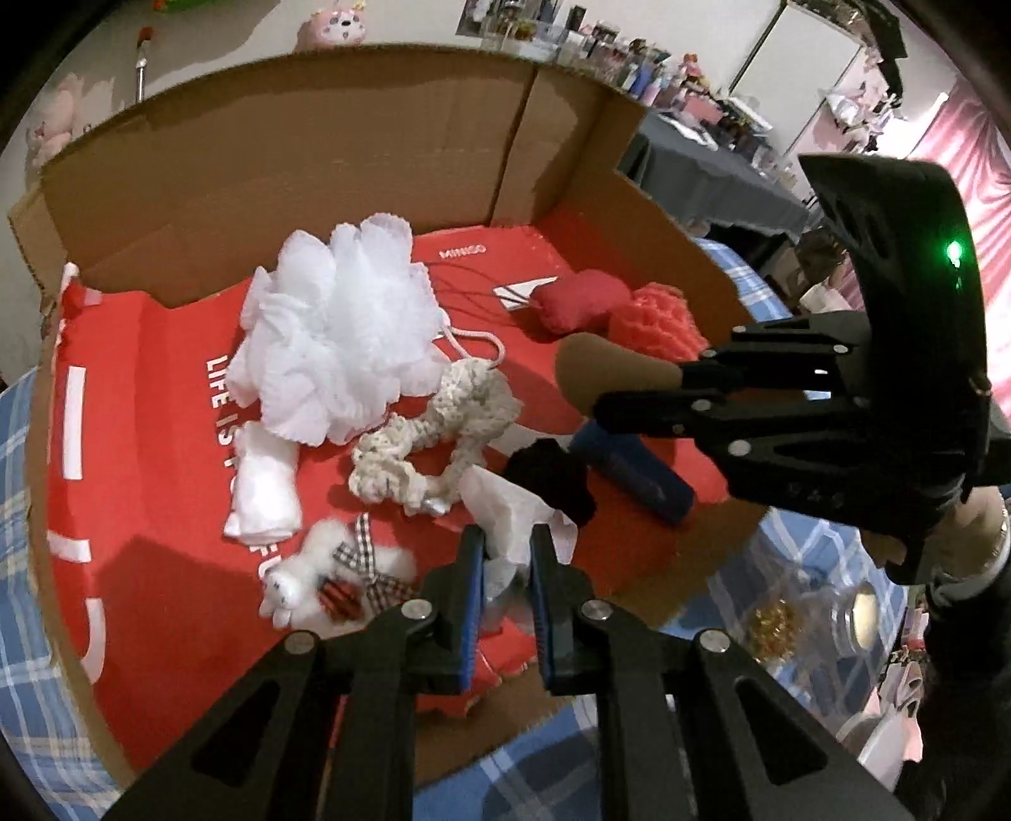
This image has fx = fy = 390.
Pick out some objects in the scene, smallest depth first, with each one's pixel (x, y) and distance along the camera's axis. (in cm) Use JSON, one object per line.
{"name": "white teddy bear", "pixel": [291, 587], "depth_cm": 11.5}
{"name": "cream scrunchie", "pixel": [474, 403], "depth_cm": 15.2}
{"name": "blue cylinder", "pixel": [625, 460], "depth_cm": 18.6}
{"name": "red scrunchie", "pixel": [658, 322], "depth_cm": 19.1}
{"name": "red pouch", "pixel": [585, 300], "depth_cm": 21.5}

